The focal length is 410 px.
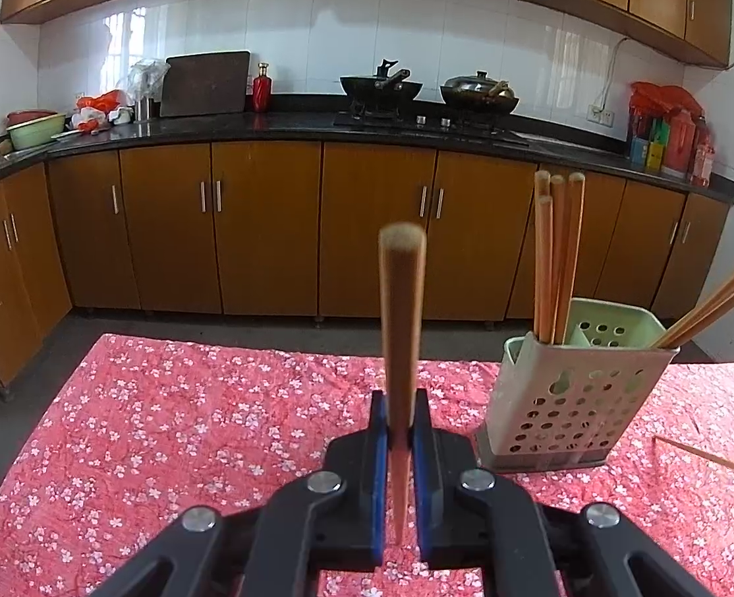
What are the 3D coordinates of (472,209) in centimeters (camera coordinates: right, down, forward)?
(36.4, -31.1, 135.1)

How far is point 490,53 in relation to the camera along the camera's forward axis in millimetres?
1545

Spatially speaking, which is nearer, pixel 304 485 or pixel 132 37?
pixel 304 485

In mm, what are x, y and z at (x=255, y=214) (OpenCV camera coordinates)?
(-381, -285, 1322)

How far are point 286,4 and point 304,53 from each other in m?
0.26

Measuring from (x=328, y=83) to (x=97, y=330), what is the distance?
1.44 m

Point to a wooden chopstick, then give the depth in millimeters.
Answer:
(398, 322), 81 millimeters

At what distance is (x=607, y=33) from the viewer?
1455 mm

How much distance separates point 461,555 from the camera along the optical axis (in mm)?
64

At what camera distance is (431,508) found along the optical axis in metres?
0.07

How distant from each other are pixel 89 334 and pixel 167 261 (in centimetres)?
47.9

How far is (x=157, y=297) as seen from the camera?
146.2 centimetres

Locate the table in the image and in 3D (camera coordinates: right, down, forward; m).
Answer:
[170, 435], at (-0.177, 0.119, 0.317)

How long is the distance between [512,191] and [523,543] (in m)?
1.42

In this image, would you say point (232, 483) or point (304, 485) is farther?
point (232, 483)

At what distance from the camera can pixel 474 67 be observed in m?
1.58

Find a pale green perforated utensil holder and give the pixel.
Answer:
(571, 392)

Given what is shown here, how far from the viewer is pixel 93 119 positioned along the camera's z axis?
141.6cm

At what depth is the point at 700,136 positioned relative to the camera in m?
1.32

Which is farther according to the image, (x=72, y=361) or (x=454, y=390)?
(x=72, y=361)
